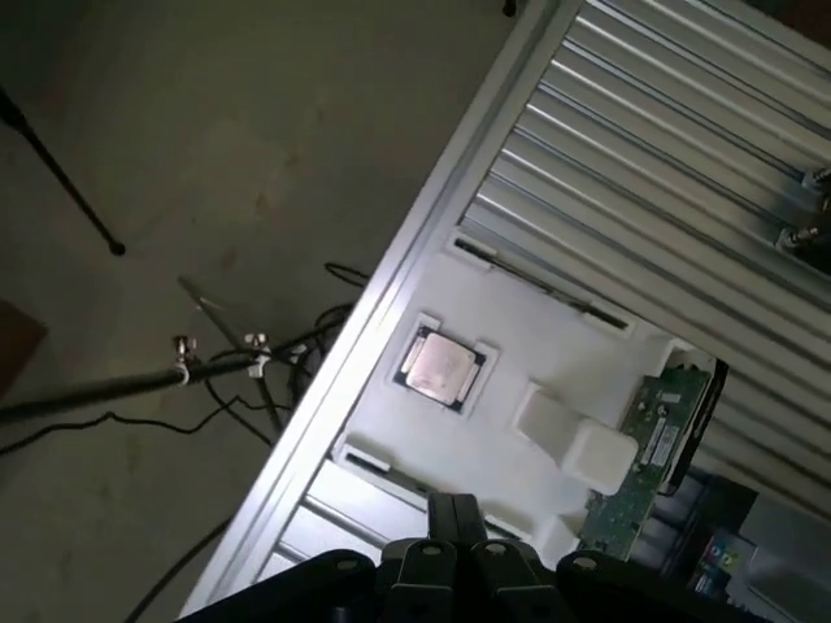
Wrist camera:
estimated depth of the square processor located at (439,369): 0.363 m
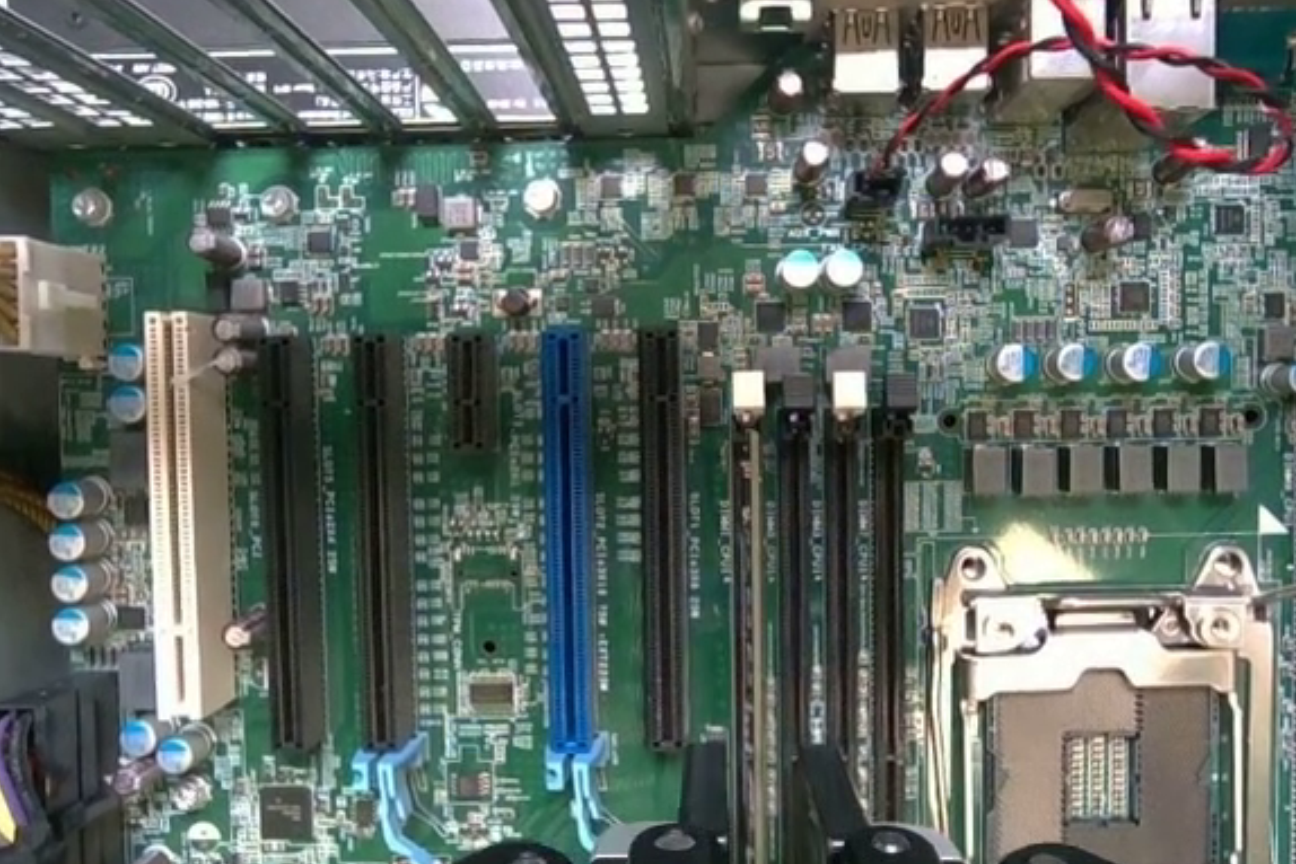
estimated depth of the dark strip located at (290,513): 0.195 m
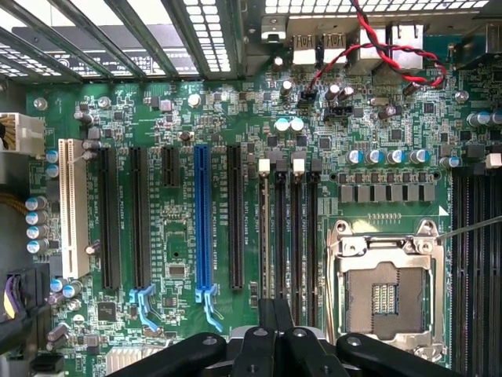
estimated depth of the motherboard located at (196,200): 0.196 m
